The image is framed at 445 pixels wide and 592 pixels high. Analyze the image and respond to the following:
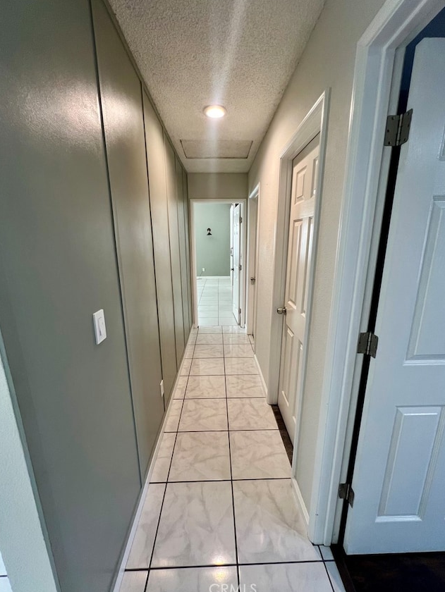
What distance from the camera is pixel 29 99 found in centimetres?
60

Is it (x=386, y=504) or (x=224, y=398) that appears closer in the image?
(x=386, y=504)

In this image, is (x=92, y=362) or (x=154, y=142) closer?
(x=92, y=362)

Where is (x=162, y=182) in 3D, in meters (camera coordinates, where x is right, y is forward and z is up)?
(-0.53, 2.07, 1.00)

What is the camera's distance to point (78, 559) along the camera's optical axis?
2.55 ft

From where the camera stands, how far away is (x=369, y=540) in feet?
3.65

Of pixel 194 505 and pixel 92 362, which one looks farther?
pixel 194 505

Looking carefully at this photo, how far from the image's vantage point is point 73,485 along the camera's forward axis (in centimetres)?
76

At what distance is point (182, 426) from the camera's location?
1.97m

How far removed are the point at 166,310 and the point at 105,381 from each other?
1143 millimetres

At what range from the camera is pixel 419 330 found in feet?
2.91

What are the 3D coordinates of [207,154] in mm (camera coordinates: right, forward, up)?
(-183, 2893, 1757)

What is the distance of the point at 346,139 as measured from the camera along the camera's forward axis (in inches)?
33.8

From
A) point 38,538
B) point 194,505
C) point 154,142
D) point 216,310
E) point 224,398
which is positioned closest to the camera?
point 38,538

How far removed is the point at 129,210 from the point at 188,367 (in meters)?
2.12

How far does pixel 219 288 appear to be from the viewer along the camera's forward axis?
7310 mm

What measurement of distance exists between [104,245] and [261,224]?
5.83 feet

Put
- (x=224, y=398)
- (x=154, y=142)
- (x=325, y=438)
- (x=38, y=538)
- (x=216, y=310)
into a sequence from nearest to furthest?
(x=38, y=538)
(x=325, y=438)
(x=154, y=142)
(x=224, y=398)
(x=216, y=310)

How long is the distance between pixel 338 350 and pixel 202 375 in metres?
2.03

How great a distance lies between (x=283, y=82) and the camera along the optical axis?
154cm

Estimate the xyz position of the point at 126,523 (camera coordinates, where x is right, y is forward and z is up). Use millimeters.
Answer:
(-485, 1172, -1150)

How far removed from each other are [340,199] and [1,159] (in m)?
1.04

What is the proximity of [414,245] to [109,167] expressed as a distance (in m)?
1.27
